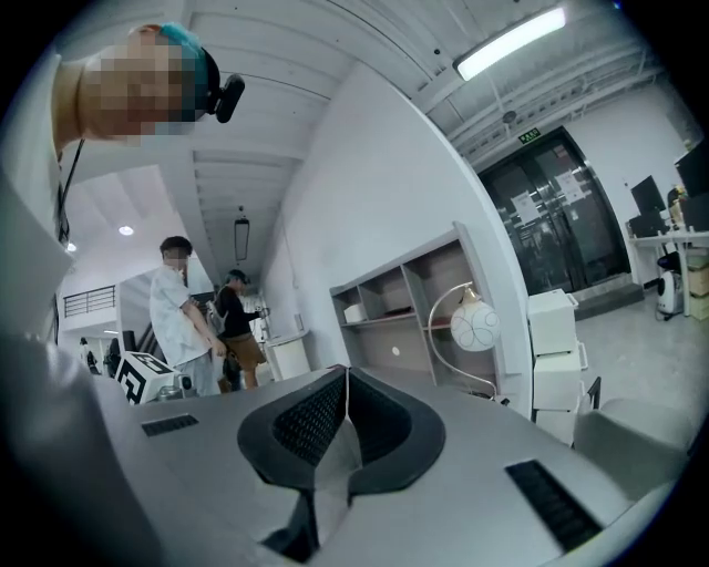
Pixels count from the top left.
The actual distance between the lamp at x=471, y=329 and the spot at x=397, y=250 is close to 0.58 m.
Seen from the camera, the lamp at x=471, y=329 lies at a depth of 0.36 m.
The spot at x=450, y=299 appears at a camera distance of 0.67 m.
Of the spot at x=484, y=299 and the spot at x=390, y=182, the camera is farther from the spot at x=390, y=182.
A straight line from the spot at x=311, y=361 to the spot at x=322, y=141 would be 2.58 m long.
